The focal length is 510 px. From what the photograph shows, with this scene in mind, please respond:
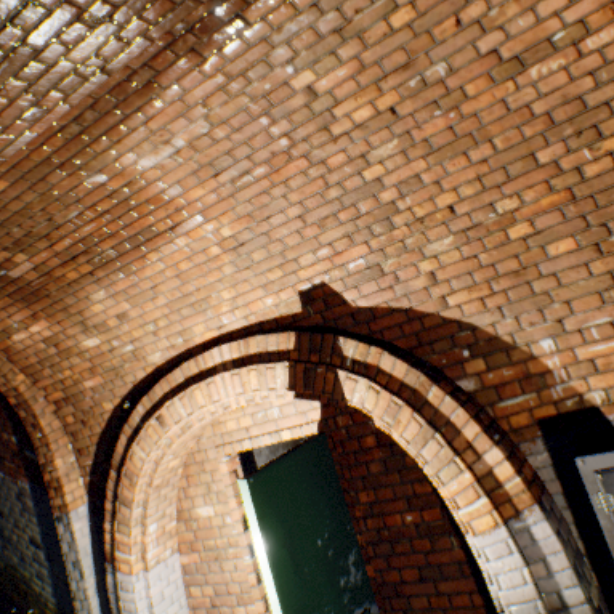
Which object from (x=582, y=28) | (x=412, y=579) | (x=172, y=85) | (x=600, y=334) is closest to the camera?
(x=582, y=28)

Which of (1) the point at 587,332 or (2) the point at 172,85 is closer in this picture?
(2) the point at 172,85

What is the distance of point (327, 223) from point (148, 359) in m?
2.33

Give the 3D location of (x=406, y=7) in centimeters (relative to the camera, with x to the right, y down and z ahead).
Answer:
(48, -145, 229)

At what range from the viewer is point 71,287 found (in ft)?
14.6

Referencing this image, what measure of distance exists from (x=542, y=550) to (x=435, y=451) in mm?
784

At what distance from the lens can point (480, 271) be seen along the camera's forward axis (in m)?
3.26

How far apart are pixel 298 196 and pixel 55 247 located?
2.02 metres

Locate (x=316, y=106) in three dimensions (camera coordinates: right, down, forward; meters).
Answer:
(0.06, -1.15, 2.81)

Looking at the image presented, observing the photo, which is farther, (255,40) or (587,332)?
(587,332)

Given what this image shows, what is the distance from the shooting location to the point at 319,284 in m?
3.77

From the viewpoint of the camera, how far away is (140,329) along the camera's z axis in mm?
4651

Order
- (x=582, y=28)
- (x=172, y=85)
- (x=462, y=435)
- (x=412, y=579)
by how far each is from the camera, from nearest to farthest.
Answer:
(x=582, y=28) < (x=172, y=85) < (x=462, y=435) < (x=412, y=579)

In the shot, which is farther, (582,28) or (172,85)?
(172,85)

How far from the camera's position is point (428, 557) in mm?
3996

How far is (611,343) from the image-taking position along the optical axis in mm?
3003

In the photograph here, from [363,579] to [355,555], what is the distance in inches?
7.0

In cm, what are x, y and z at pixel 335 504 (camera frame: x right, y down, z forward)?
(24, 148, 418)

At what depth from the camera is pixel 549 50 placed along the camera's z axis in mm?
2381

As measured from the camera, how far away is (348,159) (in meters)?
3.08

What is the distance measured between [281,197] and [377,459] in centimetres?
216

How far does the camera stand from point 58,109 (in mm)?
2565

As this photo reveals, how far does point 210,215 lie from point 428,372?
1.84 meters
